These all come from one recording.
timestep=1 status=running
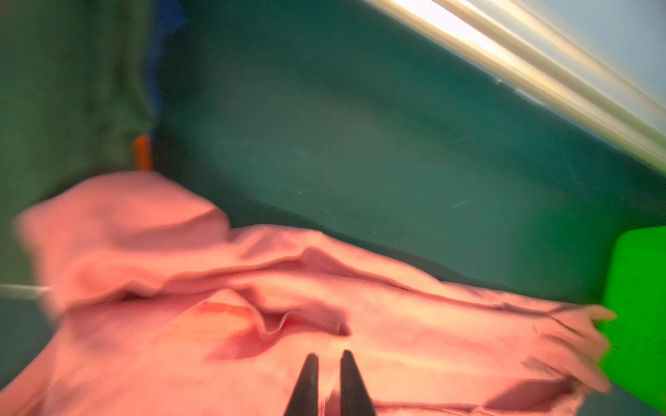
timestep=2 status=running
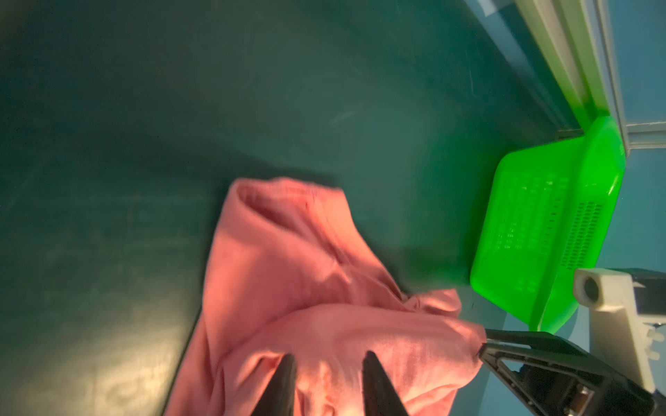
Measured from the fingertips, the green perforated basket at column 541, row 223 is 294 mm away.
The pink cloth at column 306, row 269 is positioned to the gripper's left.
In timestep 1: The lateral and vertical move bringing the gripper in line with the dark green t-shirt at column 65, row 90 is 117 mm left and 88 mm up.
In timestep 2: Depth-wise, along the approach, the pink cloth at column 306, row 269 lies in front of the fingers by 68 mm.
